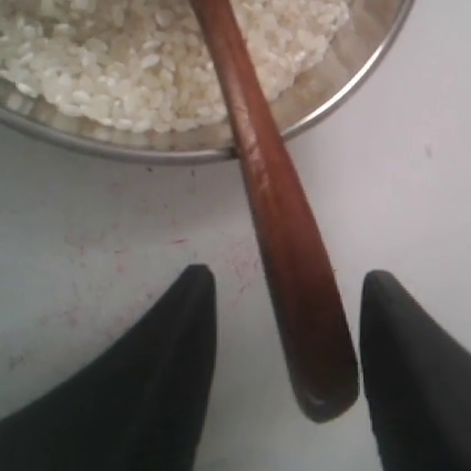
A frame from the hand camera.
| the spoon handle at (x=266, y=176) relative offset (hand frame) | left 0.6 cm, up 3.3 cm and forward 0.6 cm |
